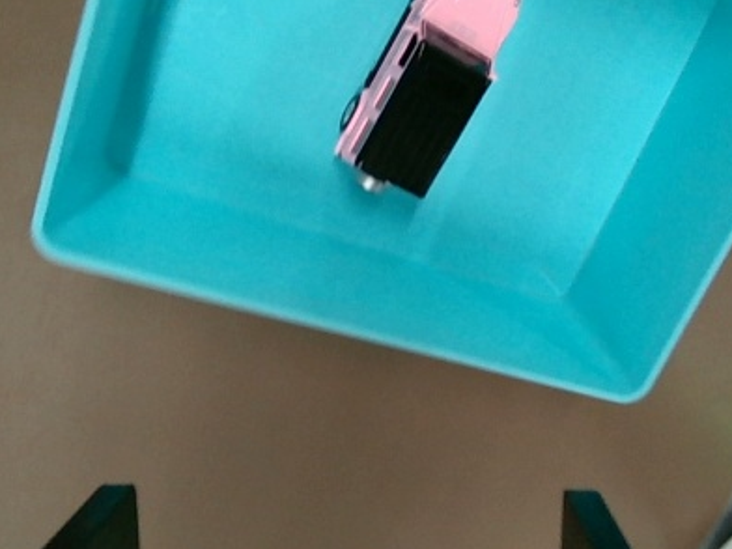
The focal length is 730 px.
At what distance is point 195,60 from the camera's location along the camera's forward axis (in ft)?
1.240

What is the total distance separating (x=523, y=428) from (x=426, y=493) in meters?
0.085

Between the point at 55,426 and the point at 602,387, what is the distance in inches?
12.84

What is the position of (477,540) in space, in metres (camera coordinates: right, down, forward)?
(0.085, 0.203, 0.556)

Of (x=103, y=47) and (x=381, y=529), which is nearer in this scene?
(x=103, y=47)

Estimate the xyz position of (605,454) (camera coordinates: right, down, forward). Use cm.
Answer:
(18.1, 13.6, 54.2)

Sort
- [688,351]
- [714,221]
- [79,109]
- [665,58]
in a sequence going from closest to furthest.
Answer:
[79,109] < [714,221] < [665,58] < [688,351]

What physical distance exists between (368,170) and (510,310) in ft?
0.437

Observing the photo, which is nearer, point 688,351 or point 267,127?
point 267,127

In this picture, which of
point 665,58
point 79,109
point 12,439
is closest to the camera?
point 79,109

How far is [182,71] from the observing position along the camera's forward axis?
1.244ft

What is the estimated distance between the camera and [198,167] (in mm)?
402

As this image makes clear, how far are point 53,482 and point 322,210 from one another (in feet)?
0.801

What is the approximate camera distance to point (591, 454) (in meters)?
0.539

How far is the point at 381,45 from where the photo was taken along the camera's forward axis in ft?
1.279

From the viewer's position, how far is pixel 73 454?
1.520ft

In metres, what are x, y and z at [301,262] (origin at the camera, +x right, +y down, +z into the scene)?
(-0.034, -0.007, 0.392)

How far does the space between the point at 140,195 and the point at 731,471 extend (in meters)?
0.496

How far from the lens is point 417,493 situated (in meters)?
0.526

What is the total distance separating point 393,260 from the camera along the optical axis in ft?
1.430

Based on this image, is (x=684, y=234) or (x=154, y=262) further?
(x=684, y=234)

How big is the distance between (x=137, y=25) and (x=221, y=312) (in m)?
0.170

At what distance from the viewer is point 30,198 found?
0.392 m
